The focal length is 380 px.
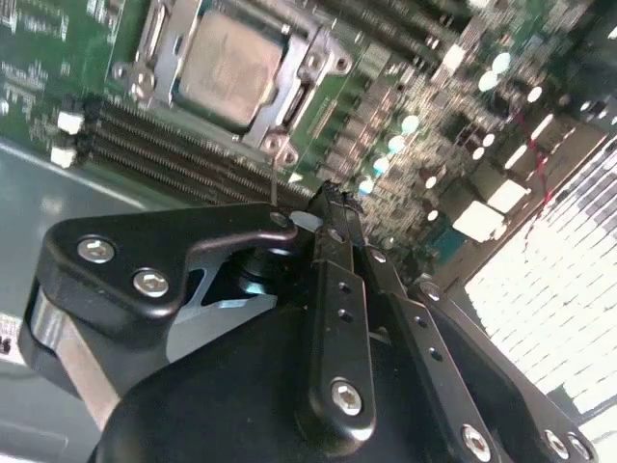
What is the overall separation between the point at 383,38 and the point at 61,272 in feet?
0.558

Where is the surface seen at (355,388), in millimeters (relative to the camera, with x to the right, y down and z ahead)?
(8, 27, 65)

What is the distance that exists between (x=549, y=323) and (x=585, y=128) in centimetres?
9.5

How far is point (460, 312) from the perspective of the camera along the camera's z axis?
0.112m

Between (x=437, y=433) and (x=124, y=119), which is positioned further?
(x=124, y=119)

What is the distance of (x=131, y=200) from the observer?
0.726ft

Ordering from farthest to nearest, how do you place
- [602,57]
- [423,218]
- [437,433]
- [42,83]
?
[423,218]
[42,83]
[602,57]
[437,433]

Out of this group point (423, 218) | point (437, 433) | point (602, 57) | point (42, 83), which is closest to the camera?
point (437, 433)

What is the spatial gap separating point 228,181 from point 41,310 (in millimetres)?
157

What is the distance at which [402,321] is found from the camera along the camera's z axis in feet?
0.293

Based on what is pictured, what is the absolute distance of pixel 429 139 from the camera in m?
0.208

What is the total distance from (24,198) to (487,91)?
23.7 cm

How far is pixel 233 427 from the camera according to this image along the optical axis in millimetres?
57

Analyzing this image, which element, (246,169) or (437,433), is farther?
(246,169)

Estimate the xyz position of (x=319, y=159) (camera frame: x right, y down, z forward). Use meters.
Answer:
(0.007, -0.039, 0.214)

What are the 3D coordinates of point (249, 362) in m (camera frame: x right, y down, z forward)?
(-0.010, 0.024, 0.068)

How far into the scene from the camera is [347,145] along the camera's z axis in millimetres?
202

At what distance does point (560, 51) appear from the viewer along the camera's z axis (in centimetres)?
18.4

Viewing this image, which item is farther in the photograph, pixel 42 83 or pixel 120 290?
pixel 42 83

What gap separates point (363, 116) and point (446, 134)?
0.159 feet

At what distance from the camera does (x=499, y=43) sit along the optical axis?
7.16 inches

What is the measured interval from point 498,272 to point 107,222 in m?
0.187

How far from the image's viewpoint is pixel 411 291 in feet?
0.376
